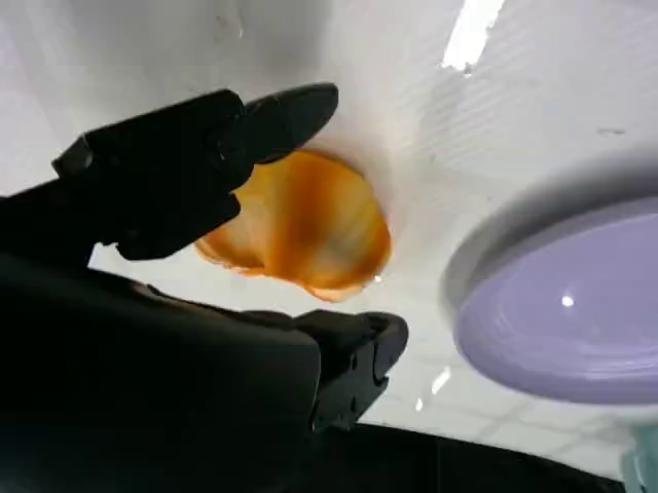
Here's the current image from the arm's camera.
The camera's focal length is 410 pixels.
the spot at pixel (543, 337) camera depth = 26.5 centimetres.
measured depth of the spot at pixel (404, 131) = 17.3 centimetres.
est. distance the spot at pixel (494, 81) to the spot at pixel (489, 382) = 25.9 centimetres.
estimated 3D distance, the spot at pixel (494, 265) to the spot at pixel (404, 131) = 9.2 centimetres.
estimated 3D distance, the spot at pixel (564, 99) to the spot at pixel (547, 183) = 4.0 centimetres.
the spot at pixel (494, 265) z distance from camera = 21.5 centimetres.
